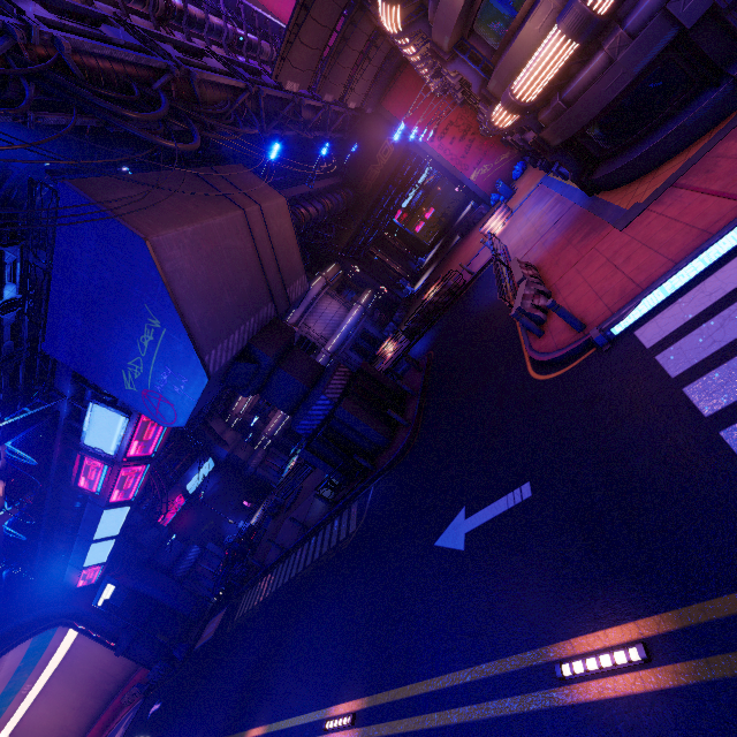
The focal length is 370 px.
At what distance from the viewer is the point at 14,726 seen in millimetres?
37875

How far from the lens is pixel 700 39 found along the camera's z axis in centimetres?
867

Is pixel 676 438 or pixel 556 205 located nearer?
pixel 676 438

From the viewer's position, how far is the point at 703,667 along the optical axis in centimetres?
368

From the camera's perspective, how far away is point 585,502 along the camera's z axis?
6008mm

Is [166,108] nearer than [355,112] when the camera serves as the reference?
Yes

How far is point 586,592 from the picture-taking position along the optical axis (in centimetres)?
511

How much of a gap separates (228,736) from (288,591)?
4.69m

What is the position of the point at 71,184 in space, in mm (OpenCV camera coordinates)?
(-8569, -5308, 10648)

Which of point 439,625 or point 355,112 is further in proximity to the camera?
point 355,112

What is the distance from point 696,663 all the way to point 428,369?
15.1m

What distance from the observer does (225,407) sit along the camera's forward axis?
44.7m

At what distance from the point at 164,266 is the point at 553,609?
12943 millimetres

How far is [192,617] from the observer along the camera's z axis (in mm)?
29891

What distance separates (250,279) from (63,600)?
101 ft

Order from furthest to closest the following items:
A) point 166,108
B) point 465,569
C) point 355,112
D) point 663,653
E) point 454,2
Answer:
point 355,112 → point 166,108 → point 454,2 → point 465,569 → point 663,653

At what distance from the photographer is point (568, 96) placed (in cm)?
1053

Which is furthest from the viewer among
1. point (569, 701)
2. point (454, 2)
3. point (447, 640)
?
point (454, 2)

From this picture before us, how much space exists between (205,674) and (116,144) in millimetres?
27432

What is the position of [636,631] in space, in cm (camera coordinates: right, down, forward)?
(315, 310, 434)

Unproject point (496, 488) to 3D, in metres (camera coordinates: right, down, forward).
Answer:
(2.84, 2.66, 8.16)

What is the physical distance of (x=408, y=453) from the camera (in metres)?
14.0

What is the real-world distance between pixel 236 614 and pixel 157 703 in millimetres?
11320
